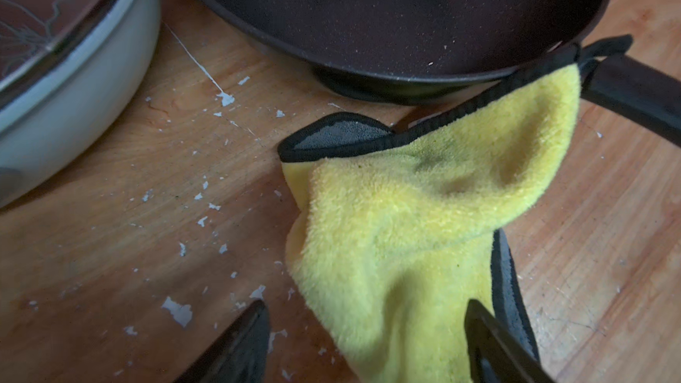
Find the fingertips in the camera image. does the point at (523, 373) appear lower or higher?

In the camera image, the point at (523, 373) appears lower than the fingertips.

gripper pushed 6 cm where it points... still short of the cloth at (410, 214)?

No

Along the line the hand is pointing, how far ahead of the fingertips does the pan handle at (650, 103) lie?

Estimated 6 cm.

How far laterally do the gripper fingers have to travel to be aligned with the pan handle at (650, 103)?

Should be 14 cm to the right.

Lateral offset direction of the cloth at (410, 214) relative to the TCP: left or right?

I'd say right.

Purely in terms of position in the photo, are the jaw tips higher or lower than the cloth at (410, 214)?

The jaw tips are lower in the photo.

